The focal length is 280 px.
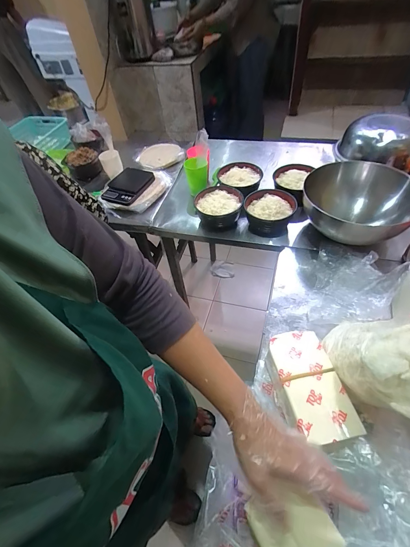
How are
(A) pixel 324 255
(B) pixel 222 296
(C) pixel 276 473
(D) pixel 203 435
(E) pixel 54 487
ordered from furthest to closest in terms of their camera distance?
(B) pixel 222 296, (D) pixel 203 435, (A) pixel 324 255, (C) pixel 276 473, (E) pixel 54 487

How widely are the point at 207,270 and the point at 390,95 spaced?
1666 mm

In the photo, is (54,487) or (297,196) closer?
(54,487)

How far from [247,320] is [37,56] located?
2.093 m

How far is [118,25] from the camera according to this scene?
1.524 m

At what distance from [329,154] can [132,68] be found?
4.391 ft

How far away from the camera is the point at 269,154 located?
1.070 meters

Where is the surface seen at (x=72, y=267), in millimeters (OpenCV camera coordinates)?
(-111, -5, 236)

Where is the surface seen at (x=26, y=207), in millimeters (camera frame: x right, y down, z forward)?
(-139, -52, 219)

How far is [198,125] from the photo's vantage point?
185.4 cm

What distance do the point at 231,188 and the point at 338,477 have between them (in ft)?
2.357

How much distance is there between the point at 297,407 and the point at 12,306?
0.412m

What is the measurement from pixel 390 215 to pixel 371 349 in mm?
471

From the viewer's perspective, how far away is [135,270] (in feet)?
1.138

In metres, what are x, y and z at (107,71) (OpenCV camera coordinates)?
(-0.579, -1.203, 1.660)

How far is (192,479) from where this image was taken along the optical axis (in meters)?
1.003

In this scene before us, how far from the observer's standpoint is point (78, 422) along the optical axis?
0.774 feet

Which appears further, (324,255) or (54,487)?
(324,255)

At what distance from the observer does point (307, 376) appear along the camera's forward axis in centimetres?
45.9

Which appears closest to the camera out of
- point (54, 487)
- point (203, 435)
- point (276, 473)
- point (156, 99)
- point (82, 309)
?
point (54, 487)

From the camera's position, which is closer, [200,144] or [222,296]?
[200,144]

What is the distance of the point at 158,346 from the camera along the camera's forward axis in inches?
14.24

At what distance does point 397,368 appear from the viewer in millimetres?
359
